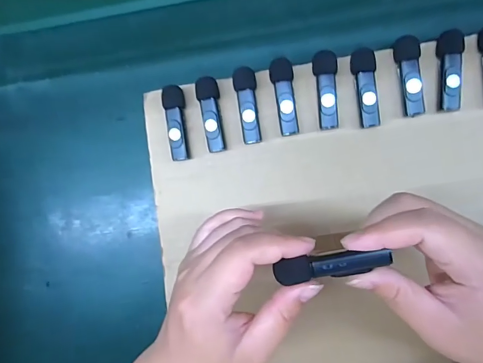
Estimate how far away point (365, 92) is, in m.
0.289
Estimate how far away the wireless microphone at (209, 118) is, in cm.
31.0
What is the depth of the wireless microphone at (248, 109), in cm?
30.6
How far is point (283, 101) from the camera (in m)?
0.296
